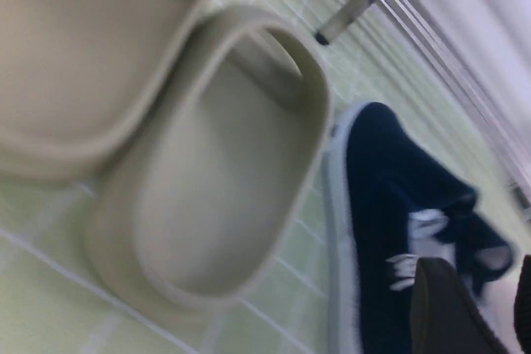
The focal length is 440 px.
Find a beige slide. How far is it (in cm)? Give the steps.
Location: (209, 178)
Opposite edges: (137, 308), (299, 32)
Size in pixels = √((299 − 137)² + (308 − 32)²) = 320 px
Physical size ≈ 16.2 cm
Distance = focal length × physical size / size in pixels = 440 × 16.2 / 320 = 22.3 cm
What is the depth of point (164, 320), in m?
0.191
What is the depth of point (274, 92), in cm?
30.8
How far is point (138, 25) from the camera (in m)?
0.252
